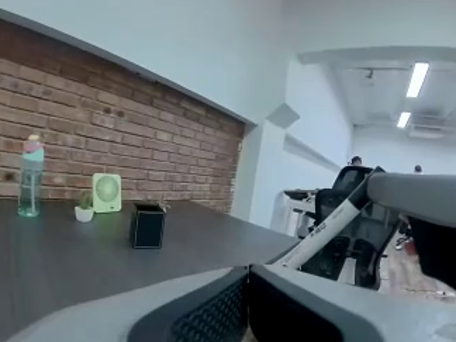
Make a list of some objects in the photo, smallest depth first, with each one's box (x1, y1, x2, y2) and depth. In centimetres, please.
small white potted plant: [75, 191, 94, 222], 63.9 cm
green square fan: [93, 173, 121, 213], 80.8 cm
black office chair: [301, 166, 398, 290], 110.7 cm

